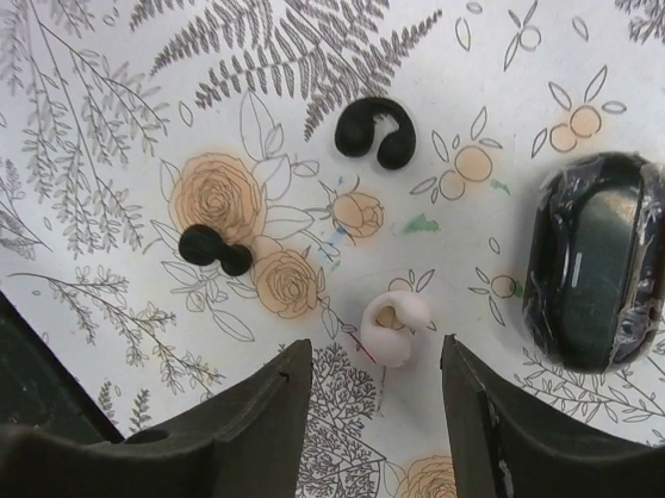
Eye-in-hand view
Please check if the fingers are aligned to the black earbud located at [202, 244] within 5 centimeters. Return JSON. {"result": false}
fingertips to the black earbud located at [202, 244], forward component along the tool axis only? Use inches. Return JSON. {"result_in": 1.5}
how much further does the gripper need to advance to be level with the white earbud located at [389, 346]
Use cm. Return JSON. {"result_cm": 1.6}
